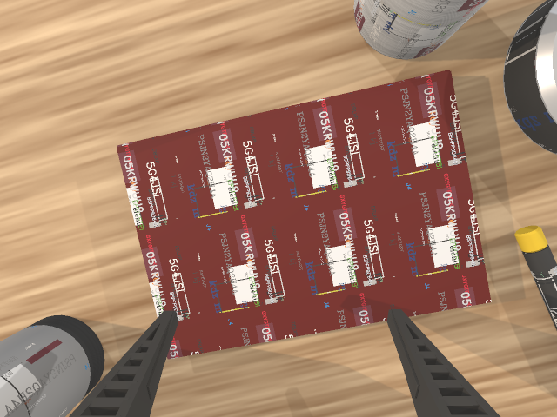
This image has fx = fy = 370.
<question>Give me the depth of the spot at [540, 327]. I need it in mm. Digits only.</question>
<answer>201</answer>
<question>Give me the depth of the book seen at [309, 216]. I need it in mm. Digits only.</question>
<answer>189</answer>
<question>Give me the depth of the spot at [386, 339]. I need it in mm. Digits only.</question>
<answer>207</answer>
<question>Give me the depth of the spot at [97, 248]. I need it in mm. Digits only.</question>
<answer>214</answer>
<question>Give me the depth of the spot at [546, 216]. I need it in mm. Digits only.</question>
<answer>196</answer>
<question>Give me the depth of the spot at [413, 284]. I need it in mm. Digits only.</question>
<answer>189</answer>
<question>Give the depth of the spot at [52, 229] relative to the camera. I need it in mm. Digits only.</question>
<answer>215</answer>
